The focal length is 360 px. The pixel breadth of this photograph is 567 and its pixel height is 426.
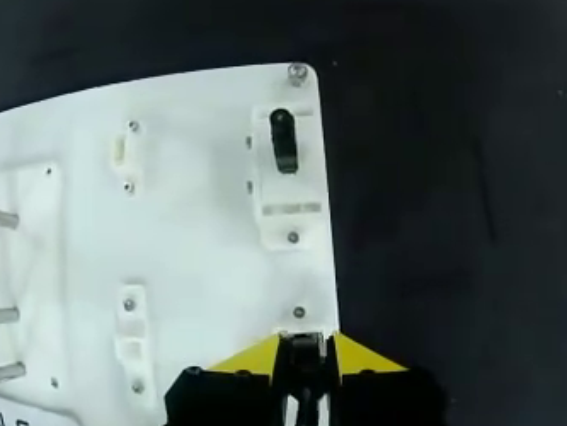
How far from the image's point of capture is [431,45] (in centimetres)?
18.0

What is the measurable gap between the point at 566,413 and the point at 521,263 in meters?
0.102

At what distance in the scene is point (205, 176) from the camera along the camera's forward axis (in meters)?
0.165

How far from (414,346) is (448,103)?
0.417ft

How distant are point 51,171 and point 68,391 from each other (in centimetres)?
11.5

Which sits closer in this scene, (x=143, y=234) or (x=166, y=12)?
(x=143, y=234)

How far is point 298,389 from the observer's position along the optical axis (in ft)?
0.310

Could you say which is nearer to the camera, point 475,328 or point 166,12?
point 475,328

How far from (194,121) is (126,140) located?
3.5 cm

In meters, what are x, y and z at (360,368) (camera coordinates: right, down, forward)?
(0.018, 0.038, 0.081)

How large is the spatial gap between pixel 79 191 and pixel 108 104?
0.162 feet

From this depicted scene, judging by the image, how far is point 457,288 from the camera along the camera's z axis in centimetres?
15.5

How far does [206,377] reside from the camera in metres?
0.080

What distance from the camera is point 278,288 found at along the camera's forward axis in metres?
0.154

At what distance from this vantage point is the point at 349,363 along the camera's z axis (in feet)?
0.274

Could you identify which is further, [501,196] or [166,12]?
[166,12]

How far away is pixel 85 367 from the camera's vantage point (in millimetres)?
151

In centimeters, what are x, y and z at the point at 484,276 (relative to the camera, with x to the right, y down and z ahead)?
(9.7, 3.2, 15.5)

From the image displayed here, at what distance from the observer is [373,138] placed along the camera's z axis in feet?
0.560

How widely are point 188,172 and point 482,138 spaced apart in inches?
5.98

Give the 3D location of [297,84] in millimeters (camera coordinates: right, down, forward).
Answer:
(6, -63, 170)
